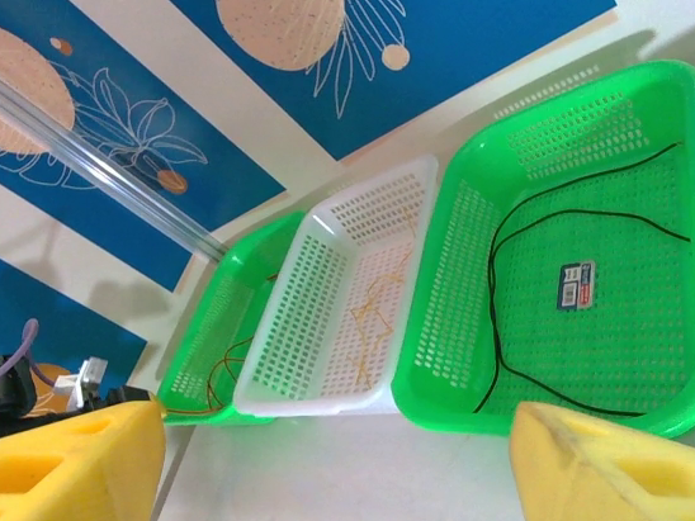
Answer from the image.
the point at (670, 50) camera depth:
54.1 cm
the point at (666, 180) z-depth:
50.4 cm
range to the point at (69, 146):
87.1 cm
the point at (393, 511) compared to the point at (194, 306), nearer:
The point at (393, 511)
